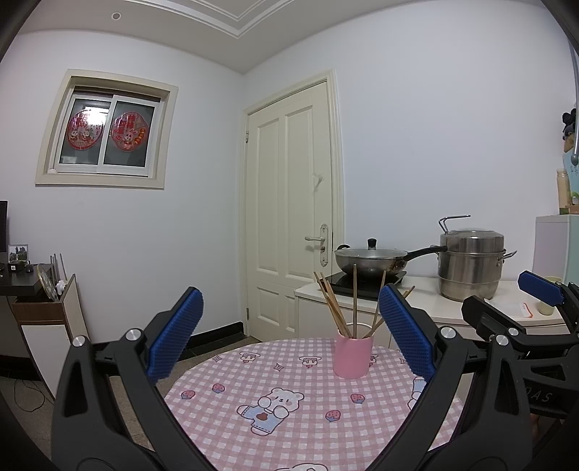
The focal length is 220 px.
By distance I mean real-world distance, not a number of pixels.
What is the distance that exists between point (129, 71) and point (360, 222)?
6.626 ft

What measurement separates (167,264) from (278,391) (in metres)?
1.399

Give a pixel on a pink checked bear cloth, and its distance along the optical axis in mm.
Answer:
(290, 409), 300 mm

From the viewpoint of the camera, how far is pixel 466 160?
2.634ft

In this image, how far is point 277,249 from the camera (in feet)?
5.303

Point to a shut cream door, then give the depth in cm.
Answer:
[290,217], 153.6 cm

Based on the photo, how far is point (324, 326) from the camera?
0.756m

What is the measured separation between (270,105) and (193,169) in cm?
81.7

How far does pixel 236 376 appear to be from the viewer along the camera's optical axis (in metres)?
0.398

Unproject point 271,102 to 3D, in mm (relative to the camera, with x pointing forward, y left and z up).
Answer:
(1659, 167, 996)

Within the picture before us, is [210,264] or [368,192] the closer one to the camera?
[368,192]

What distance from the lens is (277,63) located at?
1.645 metres

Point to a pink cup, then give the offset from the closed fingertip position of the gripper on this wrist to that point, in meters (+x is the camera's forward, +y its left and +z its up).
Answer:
(353, 355), offset (0.256, -0.126, -0.233)

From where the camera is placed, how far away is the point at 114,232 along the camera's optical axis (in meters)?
1.151

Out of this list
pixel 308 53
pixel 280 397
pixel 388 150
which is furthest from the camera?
pixel 308 53

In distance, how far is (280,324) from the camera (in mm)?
1607

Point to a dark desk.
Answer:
(22, 286)

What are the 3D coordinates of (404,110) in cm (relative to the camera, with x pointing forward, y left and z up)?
(99.8, -61.2, 61.4)

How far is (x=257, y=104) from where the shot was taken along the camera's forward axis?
1761mm

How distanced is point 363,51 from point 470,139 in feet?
2.959

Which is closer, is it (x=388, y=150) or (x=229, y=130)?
(x=388, y=150)
